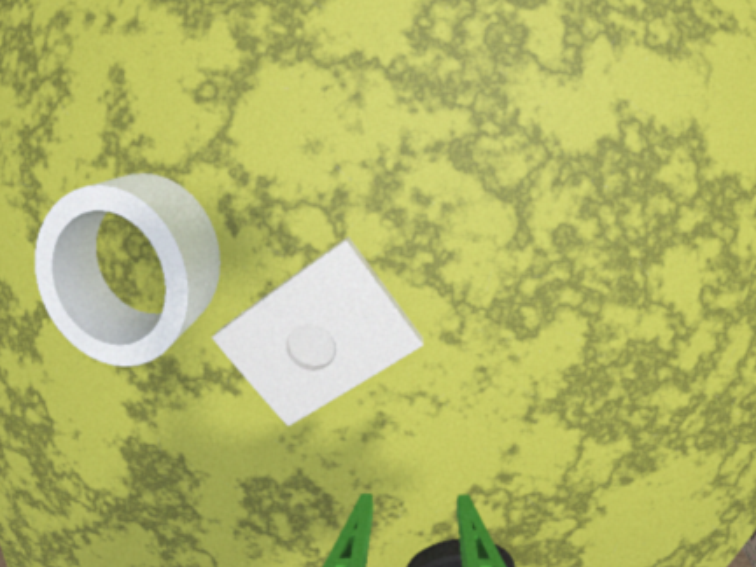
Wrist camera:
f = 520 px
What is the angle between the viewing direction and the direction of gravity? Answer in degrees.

19

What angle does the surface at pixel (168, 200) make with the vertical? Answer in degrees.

0

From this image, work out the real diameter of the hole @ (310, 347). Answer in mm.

30

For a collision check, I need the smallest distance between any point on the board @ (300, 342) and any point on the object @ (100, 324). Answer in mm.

15

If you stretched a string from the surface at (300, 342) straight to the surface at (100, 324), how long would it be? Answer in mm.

122

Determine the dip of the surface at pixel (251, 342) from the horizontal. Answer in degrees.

0

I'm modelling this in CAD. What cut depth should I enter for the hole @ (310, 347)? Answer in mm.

7

